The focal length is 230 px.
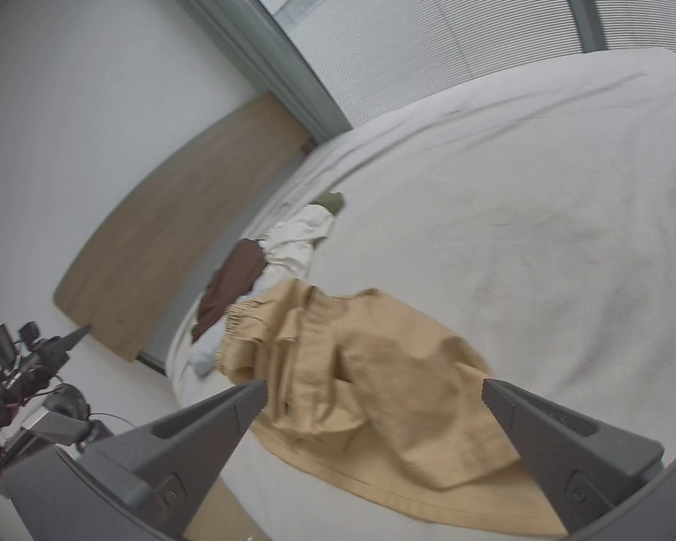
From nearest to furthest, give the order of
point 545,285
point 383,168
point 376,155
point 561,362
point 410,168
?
point 561,362 → point 545,285 → point 410,168 → point 383,168 → point 376,155

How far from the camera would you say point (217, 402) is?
7.1 cm

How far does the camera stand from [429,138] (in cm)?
52.5

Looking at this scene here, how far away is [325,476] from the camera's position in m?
0.20

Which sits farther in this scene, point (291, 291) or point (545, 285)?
point (291, 291)

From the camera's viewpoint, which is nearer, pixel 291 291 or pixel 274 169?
pixel 291 291

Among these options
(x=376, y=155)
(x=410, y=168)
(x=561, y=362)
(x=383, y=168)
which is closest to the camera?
(x=561, y=362)

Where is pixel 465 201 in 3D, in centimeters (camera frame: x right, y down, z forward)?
(19.0, -10.5, 31.0)

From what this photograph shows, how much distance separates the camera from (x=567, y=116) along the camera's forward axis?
0.847ft

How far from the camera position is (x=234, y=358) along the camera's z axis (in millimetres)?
258

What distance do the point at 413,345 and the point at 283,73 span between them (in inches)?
57.20

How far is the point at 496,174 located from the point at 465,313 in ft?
0.80

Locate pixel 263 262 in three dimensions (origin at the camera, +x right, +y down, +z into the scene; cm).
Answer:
(-18.1, -1.9, 56.2)

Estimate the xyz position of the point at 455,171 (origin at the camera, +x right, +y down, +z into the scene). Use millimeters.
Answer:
(211, -183, 370)

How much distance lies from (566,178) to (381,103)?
1.21 m

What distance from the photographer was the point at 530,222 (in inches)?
8.47

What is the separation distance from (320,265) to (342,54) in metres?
1.25

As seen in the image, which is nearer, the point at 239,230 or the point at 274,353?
the point at 274,353

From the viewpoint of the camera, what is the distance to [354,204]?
533mm

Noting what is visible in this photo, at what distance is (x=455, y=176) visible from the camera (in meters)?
0.36

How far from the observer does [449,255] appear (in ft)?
0.90

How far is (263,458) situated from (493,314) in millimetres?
334

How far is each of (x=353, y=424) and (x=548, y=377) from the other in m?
0.17
